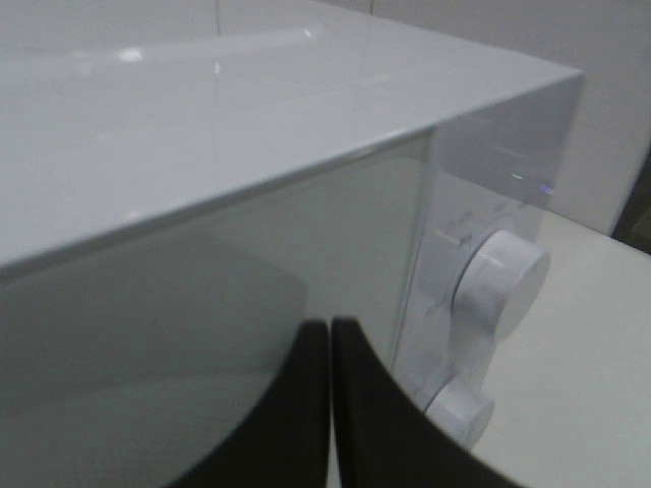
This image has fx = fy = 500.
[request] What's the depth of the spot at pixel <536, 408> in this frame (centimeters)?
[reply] I'd estimate 37.0 centimeters.
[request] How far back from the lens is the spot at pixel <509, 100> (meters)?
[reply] It's about 0.153 meters away.
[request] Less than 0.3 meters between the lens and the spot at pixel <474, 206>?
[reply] yep
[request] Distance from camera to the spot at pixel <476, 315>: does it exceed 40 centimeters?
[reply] nope
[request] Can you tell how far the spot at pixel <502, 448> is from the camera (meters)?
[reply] Roughly 0.339 meters from the viewpoint.
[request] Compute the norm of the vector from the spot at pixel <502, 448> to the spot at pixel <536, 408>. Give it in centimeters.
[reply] About 5.0 centimeters.
